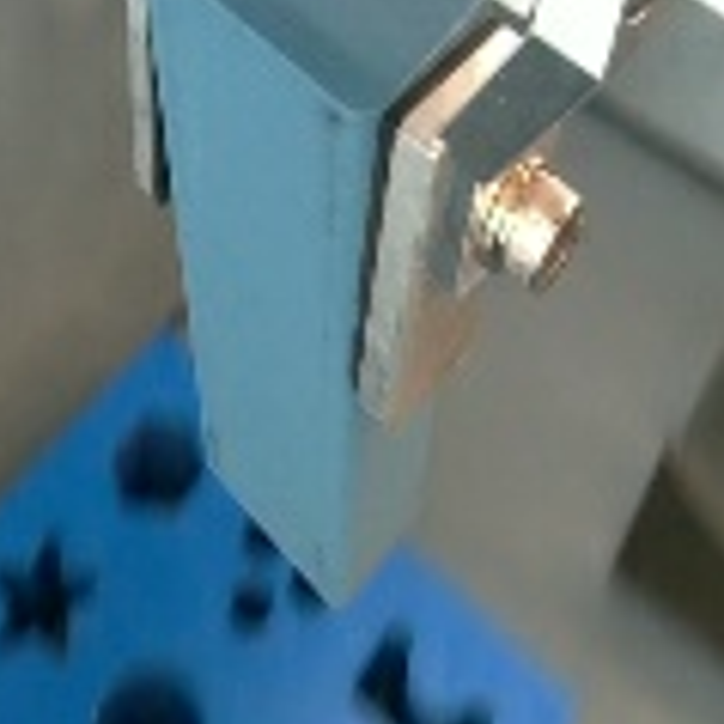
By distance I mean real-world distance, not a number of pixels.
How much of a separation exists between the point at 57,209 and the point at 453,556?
23.9 centimetres

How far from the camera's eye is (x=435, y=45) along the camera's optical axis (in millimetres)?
119

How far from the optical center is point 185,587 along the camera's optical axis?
0.388 meters

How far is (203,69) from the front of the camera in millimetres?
131

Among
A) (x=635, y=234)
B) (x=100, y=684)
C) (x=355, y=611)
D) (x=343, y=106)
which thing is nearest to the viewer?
(x=343, y=106)

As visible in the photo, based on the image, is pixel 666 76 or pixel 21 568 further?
pixel 666 76

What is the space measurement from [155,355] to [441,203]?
35.0 centimetres

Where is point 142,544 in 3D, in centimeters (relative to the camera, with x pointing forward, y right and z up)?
(39.6, -9.3, -5.8)

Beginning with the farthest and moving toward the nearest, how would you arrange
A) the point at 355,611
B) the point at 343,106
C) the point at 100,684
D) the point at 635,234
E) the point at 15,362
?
1. the point at 635,234
2. the point at 15,362
3. the point at 355,611
4. the point at 100,684
5. the point at 343,106

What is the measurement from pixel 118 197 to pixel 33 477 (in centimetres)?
14.6

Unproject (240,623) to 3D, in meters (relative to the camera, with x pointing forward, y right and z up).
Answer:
(0.403, -0.053, -0.084)

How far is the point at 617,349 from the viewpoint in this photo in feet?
1.804

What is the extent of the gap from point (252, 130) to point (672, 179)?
541 mm

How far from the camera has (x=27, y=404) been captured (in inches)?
18.40

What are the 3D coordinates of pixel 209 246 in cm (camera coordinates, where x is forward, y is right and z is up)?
(15.6, -2.5, 1.4)

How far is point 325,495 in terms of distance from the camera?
171 mm

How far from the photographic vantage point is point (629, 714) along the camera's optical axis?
0.438m

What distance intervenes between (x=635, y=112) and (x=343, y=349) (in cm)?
54.7

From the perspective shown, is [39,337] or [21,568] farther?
[39,337]

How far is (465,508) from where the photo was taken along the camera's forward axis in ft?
1.593

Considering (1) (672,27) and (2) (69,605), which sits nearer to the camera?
(2) (69,605)

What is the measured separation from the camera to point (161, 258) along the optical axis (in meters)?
0.529

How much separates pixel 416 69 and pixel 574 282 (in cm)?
47.1
